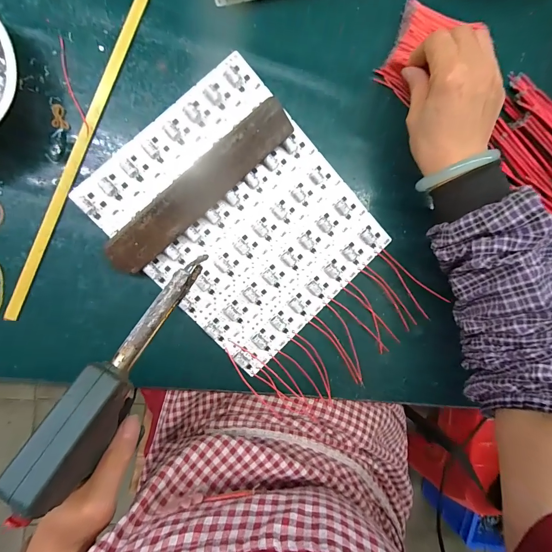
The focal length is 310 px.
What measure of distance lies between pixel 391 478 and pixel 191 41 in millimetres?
550

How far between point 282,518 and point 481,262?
245 millimetres

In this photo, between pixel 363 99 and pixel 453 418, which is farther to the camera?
pixel 453 418

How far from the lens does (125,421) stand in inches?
9.67

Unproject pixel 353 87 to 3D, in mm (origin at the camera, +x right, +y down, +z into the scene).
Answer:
(78, -192, 319)

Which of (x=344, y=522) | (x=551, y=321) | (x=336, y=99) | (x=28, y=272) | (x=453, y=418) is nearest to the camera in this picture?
(x=344, y=522)

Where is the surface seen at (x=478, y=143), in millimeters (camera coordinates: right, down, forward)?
(173, -113, 267)

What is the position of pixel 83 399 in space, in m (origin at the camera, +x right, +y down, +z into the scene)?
(-0.118, 0.075, 0.192)

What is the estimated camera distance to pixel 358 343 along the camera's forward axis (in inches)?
13.03

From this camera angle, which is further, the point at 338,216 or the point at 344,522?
the point at 338,216

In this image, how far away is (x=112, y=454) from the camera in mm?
232

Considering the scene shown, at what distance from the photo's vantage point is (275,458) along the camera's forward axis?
0.31m

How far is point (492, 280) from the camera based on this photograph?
0.27 m

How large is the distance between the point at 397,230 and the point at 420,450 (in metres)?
0.62

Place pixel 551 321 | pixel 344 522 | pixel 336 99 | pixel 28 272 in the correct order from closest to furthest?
pixel 344 522
pixel 551 321
pixel 28 272
pixel 336 99

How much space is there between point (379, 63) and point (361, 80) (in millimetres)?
26

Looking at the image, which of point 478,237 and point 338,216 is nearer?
point 478,237

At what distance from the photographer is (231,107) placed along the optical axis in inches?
11.72

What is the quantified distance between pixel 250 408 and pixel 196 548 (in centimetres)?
17.1

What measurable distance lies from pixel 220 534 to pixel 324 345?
0.584ft

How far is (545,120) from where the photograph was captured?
0.33 m

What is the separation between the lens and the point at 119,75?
28.0 cm

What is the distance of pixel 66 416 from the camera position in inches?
7.38
